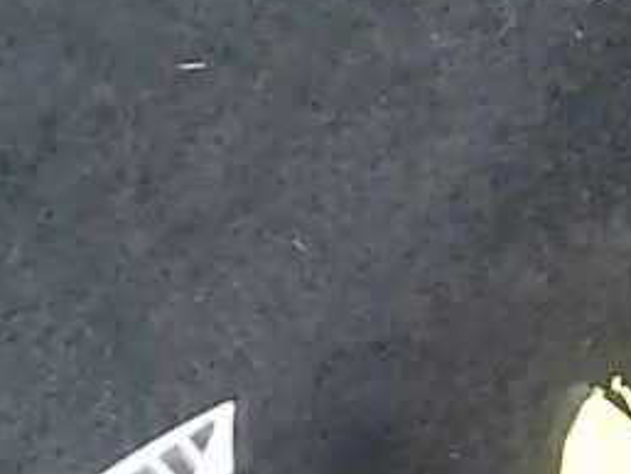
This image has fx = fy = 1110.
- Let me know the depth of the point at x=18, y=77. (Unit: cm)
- Approx. 15.2 centimeters
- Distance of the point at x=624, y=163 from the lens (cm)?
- Approx. 15.2 centimeters
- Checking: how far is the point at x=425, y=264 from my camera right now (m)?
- Approx. 0.149 meters
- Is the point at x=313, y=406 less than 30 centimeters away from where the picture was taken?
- Yes
